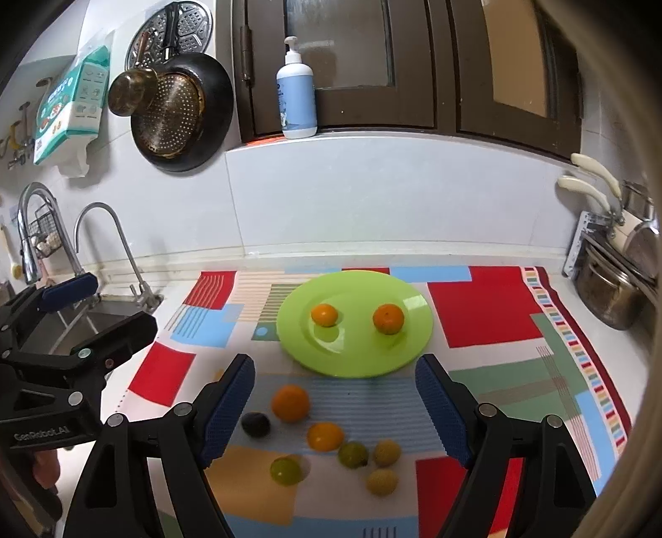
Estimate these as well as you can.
farther from lens, the point at <125, 280> or the point at <355, 318>: The point at <125, 280>
the point at <197, 355> depth from viewpoint: 0.324 meters
farther from viewpoint the point at <232, 318> vs the point at <477, 424>: The point at <232, 318>
